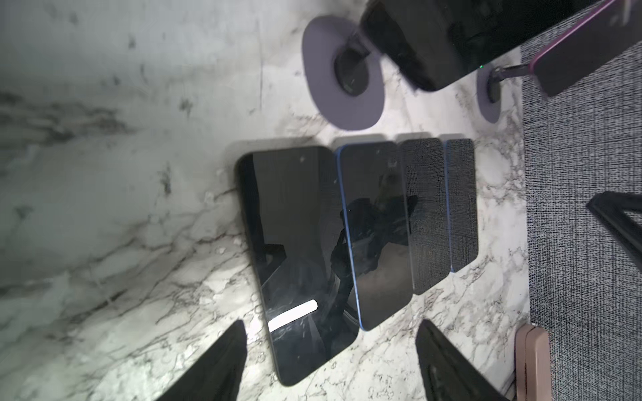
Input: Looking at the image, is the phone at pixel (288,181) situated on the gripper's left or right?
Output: left
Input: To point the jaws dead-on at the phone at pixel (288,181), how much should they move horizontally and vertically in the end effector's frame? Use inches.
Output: left: 1.0 in, then up: 1.4 in
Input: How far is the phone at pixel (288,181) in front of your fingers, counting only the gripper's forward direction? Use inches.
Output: approx. 3.0 in
